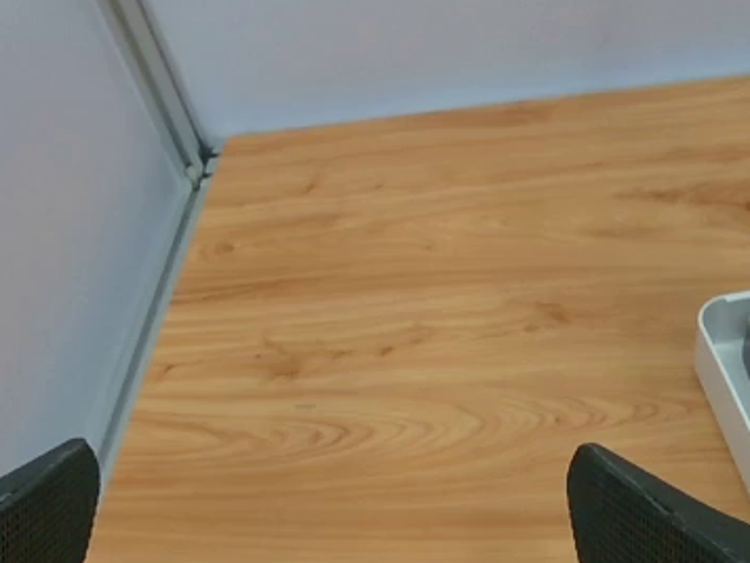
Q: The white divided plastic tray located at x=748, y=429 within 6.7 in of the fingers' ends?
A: nope
